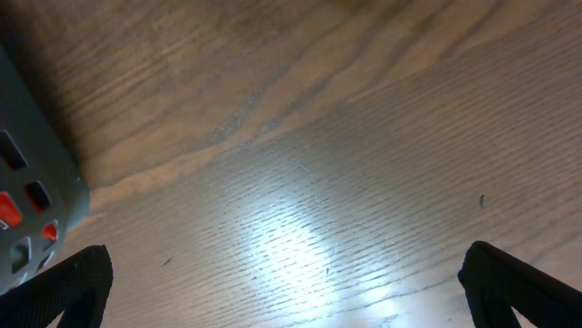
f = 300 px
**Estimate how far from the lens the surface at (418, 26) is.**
About 19.1 cm from the camera.

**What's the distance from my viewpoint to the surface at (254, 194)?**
Roughly 23.2 cm from the viewpoint.

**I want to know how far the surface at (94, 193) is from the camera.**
24.5 cm from the camera.

